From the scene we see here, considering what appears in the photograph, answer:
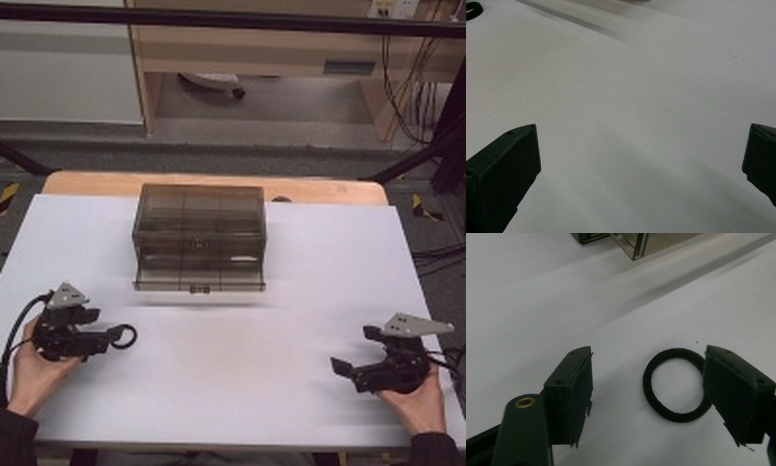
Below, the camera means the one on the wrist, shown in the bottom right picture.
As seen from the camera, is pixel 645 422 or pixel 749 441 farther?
pixel 645 422

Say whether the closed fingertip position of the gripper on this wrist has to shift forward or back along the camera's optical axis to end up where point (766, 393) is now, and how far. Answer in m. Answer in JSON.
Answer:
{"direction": "back", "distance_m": 0.048}

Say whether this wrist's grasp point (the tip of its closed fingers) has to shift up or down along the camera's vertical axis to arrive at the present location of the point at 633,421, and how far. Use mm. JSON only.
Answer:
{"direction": "down", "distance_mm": 33}

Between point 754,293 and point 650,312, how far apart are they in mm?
95

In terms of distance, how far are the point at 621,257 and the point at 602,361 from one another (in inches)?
3.90

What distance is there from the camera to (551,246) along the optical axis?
0.590 feet

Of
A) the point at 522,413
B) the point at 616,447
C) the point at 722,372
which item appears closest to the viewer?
the point at 522,413

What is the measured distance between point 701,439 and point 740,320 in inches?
3.80

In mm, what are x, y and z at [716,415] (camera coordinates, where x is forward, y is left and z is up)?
(124, -57, -40)

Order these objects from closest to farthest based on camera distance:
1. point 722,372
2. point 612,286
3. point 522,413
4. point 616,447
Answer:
point 522,413 → point 722,372 → point 616,447 → point 612,286

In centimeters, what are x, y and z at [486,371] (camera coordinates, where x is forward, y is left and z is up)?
(12.6, 8.0, -1.3)

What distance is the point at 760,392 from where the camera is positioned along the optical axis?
65mm

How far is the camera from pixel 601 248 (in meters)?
0.184

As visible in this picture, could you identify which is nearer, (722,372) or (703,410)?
(722,372)

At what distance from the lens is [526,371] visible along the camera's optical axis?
128 millimetres

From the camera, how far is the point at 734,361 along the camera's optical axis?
0.264 feet

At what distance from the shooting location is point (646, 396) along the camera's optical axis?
0.124 meters

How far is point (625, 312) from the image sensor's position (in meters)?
0.154

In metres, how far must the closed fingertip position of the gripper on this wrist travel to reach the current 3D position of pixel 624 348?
0.030

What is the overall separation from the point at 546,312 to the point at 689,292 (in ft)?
0.365

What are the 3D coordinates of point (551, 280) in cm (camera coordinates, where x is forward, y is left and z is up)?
(16.2, 5.3, 5.2)

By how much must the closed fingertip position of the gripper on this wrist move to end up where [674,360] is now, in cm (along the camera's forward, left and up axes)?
(2.6, -2.4, 0.0)

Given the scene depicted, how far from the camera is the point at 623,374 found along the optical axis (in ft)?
0.432

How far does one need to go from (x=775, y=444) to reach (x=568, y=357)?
7.7 centimetres

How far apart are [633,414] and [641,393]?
0.014 m

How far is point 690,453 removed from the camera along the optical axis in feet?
0.373

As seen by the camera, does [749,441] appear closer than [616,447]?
Yes
